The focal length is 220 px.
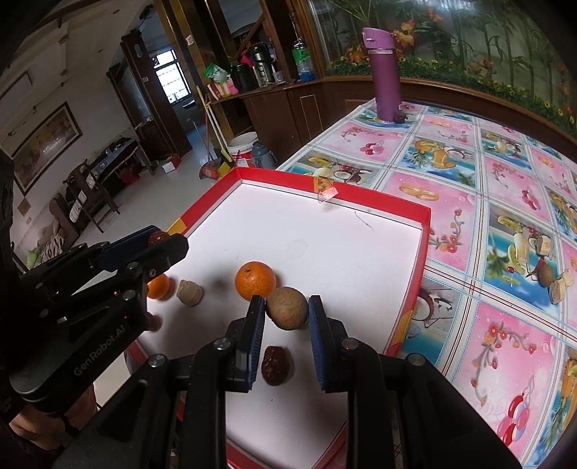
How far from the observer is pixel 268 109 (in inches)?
52.65

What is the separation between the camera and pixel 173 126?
282.9 centimetres

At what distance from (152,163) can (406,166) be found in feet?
13.37

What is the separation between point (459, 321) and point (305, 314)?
0.434 ft

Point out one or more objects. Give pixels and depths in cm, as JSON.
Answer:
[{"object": "brown ball fruit", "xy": [287, 307], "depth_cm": 11.1}]

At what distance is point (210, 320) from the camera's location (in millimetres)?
182

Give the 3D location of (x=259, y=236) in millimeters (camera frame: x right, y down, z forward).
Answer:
(-29, -7, 237)

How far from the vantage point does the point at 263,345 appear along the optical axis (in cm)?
15.9

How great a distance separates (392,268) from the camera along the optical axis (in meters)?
0.18

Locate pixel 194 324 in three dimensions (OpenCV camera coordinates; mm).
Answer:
(-84, 74, 182)

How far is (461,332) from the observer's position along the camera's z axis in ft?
0.41

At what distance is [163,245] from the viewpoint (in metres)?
0.12

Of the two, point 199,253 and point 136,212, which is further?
point 136,212

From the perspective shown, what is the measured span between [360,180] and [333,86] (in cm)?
121.2

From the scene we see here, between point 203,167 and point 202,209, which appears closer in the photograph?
point 202,209

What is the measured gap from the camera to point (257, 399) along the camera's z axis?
5.15 inches

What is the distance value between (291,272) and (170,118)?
3686mm

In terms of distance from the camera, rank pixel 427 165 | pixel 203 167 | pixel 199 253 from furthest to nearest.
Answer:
1. pixel 203 167
2. pixel 427 165
3. pixel 199 253
